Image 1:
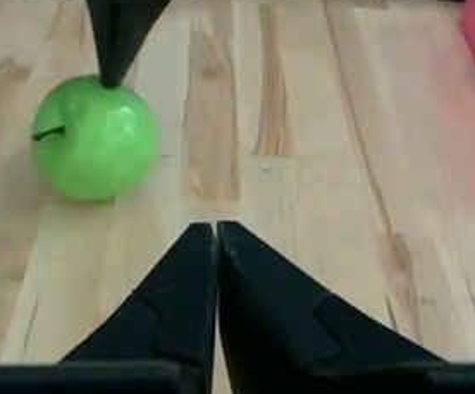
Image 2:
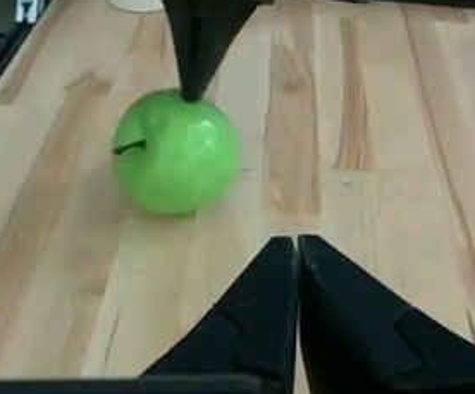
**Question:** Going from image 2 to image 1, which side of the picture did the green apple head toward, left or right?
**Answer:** left

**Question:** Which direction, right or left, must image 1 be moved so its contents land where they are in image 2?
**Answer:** right

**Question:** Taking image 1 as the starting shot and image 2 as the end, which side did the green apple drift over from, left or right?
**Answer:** left

